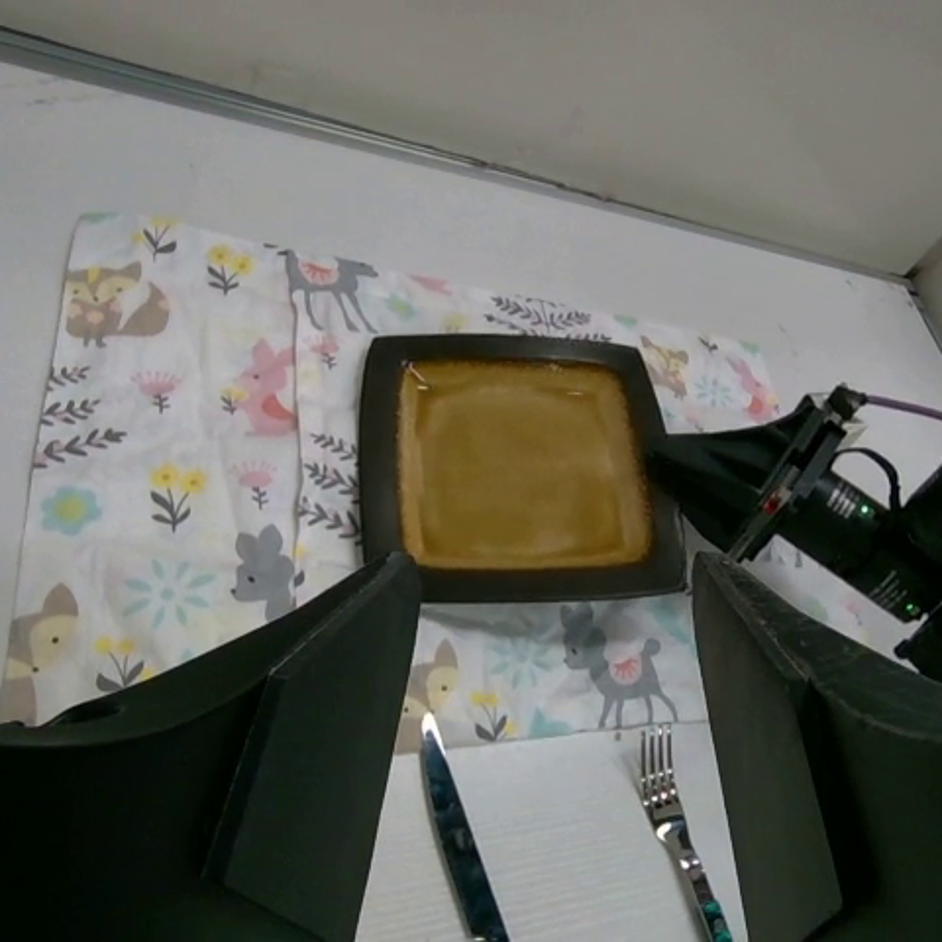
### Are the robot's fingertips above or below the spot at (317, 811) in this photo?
above

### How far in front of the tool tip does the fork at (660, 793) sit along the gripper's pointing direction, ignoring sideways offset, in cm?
6.0

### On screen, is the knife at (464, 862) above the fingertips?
no

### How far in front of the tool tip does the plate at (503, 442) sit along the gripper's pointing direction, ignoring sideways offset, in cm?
26.8

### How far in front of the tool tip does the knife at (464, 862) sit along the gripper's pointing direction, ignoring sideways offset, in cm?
1.1

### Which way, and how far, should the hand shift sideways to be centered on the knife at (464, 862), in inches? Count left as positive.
+2.0

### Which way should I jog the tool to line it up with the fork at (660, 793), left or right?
right

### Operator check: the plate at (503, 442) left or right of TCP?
left

